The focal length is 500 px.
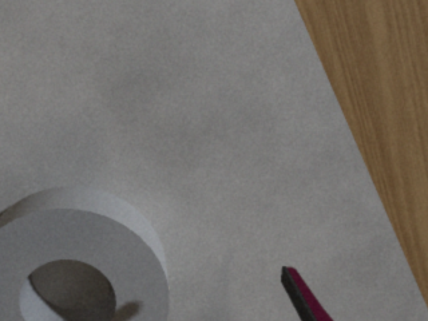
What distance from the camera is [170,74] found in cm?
16.3

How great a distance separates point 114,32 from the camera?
0.512ft

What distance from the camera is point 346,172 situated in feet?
0.602

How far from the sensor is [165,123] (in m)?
0.168

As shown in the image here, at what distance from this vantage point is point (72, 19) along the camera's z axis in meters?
0.153

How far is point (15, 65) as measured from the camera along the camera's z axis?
6.07 inches

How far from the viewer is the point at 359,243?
0.194 m

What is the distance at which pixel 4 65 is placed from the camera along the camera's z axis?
6.06 inches
